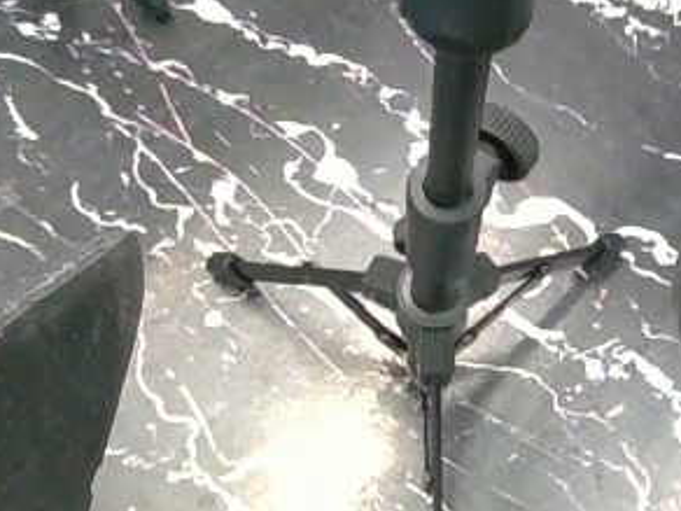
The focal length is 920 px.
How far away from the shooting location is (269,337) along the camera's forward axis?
37.1 cm

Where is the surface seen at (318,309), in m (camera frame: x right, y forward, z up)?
(-0.008, 0.373, -0.021)

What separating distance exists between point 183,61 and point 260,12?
0.142 ft

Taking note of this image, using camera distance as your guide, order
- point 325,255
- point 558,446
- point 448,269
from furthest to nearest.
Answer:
point 325,255
point 558,446
point 448,269

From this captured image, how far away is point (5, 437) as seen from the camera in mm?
109

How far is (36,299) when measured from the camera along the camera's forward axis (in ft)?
0.38

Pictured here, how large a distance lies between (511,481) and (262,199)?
0.15 meters

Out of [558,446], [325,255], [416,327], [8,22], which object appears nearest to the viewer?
[416,327]

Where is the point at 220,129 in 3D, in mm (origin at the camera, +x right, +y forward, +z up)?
(-53, 407, 56)

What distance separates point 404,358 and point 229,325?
71 millimetres

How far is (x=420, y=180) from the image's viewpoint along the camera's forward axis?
0.683ft

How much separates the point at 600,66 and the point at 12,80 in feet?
0.88

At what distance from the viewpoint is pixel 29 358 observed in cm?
11.3

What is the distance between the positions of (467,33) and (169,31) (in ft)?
1.04

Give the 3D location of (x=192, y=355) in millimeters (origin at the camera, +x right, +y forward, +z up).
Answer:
(-57, 370, -38)

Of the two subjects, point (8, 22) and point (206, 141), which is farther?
point (8, 22)

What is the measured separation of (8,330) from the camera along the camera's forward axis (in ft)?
0.35

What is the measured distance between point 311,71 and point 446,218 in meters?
0.23

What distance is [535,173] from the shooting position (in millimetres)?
390

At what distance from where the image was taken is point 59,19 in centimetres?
43.4

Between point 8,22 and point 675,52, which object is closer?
point 675,52

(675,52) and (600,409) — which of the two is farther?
(675,52)

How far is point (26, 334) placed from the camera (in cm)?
11.3
